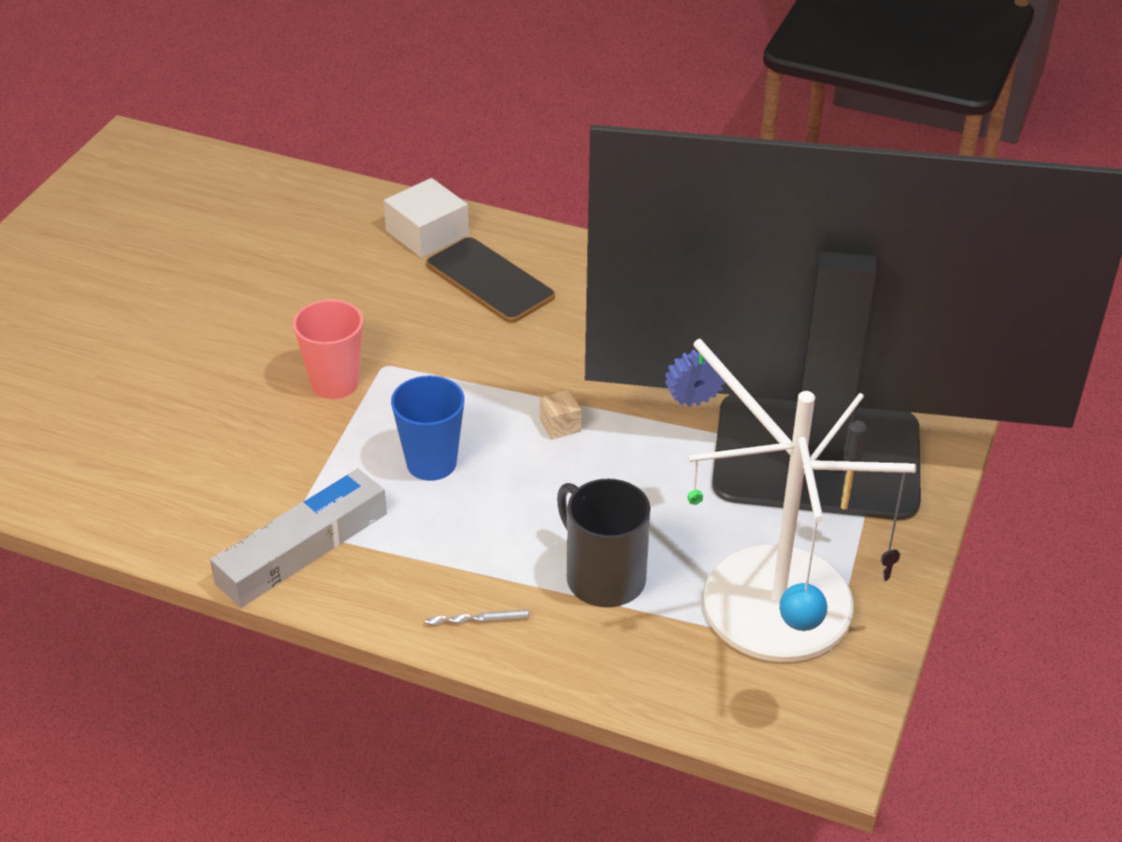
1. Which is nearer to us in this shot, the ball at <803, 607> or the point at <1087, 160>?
the ball at <803, 607>
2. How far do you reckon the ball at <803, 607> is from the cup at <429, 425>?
about 0.46 meters
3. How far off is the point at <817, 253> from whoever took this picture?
about 1.68 meters
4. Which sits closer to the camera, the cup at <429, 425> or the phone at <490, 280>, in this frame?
the cup
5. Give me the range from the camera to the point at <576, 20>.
about 4.20 meters
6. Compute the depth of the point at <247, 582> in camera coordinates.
about 1.68 meters
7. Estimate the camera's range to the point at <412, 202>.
about 2.12 meters
